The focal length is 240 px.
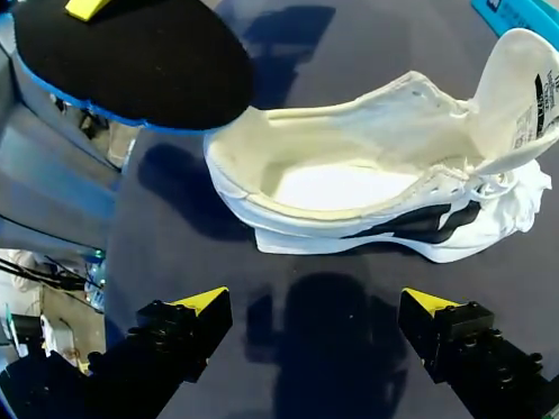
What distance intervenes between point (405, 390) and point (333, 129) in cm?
22.7

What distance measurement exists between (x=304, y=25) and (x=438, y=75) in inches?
8.88

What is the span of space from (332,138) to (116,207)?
28.9 centimetres

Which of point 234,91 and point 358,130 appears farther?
point 358,130

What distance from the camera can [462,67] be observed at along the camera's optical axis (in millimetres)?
219

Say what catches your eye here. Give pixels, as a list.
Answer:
- insole (133,55)

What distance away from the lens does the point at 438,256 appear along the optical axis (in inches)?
6.33

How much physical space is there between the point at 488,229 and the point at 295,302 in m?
0.170

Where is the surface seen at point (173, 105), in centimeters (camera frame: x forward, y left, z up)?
(8.1, 4.3, 4.0)

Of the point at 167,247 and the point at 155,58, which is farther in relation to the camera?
the point at 167,247

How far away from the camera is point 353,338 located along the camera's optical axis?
17.0cm

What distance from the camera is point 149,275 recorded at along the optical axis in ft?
0.750

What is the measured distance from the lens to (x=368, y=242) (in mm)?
188

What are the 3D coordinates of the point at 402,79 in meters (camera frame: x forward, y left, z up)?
(0.098, -0.061, 0.069)

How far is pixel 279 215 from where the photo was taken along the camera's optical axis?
124 mm

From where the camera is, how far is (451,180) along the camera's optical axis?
8.6cm

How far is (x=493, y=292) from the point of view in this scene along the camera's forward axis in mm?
145
